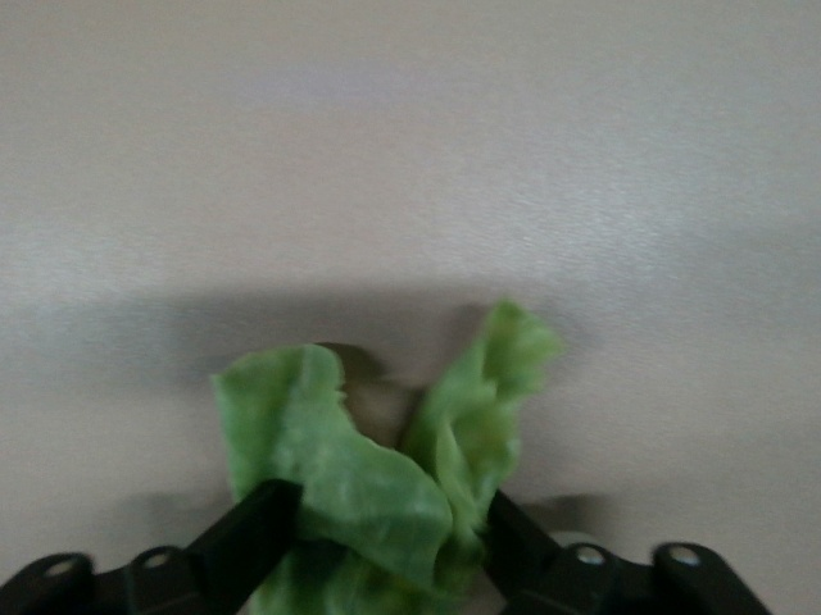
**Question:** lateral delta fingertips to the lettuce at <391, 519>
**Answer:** right by 0.5 centimetres

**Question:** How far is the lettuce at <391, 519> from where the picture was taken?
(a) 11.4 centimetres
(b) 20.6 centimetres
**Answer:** a

